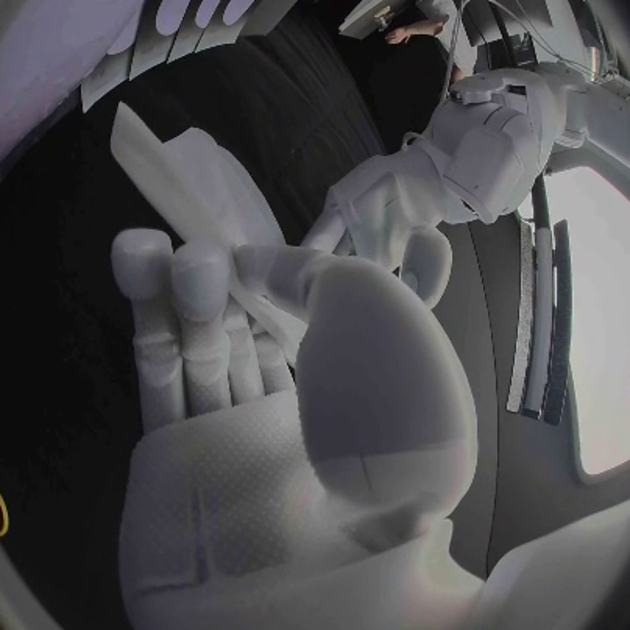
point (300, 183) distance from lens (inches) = 34.6
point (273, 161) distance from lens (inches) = 29.5
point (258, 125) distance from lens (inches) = 27.0
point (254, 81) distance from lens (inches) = 26.2
